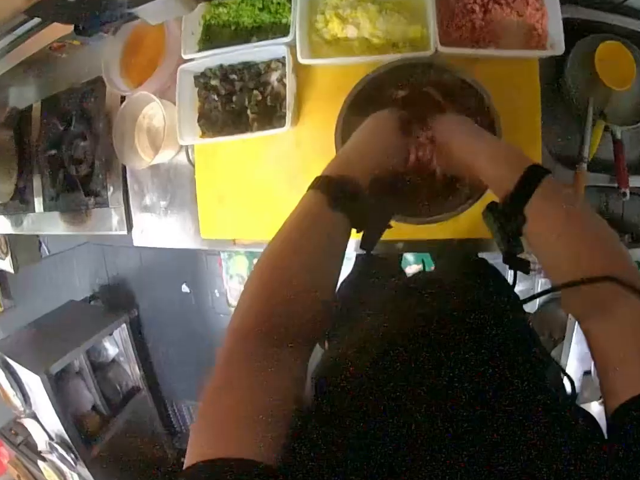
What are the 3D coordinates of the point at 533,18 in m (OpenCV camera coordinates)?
(0.323, -0.352, 0.434)

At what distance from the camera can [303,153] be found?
23.08 inches

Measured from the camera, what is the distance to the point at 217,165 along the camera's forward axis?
0.59 meters

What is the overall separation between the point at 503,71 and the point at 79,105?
2.805 ft

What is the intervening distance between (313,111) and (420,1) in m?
0.24

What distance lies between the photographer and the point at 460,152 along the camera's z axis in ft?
1.34

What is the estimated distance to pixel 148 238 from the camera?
71.8 cm

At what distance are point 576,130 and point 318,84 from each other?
474 mm

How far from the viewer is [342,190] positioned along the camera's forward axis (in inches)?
16.11

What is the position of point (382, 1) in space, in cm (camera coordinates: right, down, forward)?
(7.9, -35.6, 46.7)

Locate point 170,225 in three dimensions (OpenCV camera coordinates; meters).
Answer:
(-0.302, -0.025, 0.699)

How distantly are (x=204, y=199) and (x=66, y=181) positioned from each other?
1.372 feet

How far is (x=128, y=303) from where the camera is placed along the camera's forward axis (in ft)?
5.23

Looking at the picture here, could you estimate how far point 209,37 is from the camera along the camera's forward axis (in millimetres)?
556

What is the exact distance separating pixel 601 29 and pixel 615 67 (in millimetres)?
91

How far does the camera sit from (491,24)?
1.479 ft

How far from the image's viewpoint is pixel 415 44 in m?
0.47
